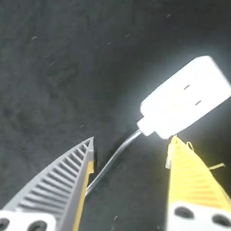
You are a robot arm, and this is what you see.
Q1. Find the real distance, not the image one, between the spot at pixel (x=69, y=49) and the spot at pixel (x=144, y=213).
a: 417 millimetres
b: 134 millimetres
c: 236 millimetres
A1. b

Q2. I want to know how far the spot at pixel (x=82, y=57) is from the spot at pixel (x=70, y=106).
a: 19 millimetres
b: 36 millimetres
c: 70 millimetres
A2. b

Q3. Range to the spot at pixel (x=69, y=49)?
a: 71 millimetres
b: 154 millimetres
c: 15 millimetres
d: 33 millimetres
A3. b

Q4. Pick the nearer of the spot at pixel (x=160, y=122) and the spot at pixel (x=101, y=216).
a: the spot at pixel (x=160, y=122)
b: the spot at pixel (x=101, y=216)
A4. a

